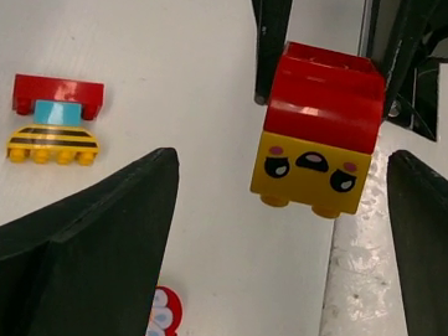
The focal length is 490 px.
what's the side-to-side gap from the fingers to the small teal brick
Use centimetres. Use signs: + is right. -18.1
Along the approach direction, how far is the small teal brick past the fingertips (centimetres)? 14.2
